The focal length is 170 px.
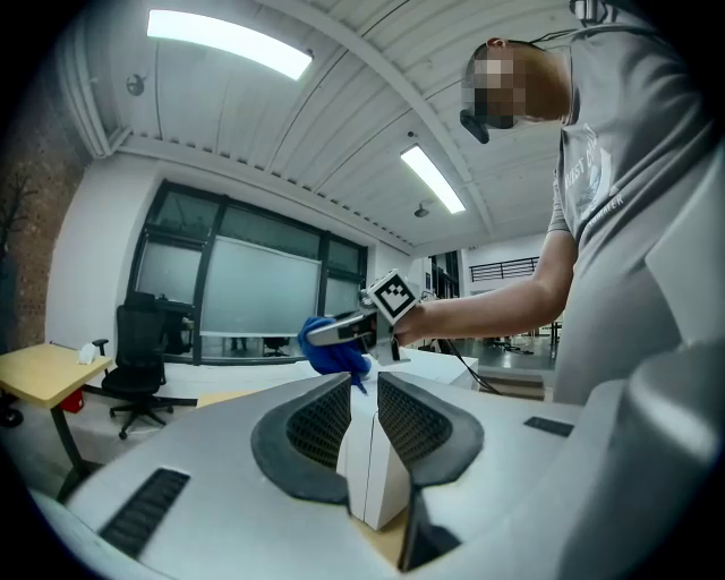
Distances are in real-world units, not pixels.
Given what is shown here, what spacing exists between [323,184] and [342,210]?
2.067 ft

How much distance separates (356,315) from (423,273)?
4.679 metres

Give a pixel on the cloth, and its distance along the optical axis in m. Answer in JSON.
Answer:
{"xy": [332, 354], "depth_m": 0.294}

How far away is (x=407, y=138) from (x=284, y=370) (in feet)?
10.801

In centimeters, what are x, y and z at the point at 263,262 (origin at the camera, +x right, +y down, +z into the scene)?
(-148.7, -40.1, 229.9)

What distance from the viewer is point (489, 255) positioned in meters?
7.033

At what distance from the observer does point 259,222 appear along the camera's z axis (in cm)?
234.3

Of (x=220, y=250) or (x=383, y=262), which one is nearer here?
(x=220, y=250)

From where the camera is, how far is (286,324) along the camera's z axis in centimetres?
246.9

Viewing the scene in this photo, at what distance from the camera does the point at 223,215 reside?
1956 millimetres

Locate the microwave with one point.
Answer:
(380, 486)

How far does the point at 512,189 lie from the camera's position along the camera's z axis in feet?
5.844

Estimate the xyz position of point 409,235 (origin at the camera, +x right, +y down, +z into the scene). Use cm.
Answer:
(100.1, -120.9, 364.3)

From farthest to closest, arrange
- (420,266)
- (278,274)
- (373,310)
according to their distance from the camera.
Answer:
(420,266) → (278,274) → (373,310)

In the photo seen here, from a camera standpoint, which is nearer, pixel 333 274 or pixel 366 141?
pixel 366 141

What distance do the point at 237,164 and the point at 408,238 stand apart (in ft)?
11.385

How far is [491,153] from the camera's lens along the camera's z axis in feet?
4.451

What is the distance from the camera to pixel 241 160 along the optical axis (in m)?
1.614

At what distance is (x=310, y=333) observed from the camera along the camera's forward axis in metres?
0.268
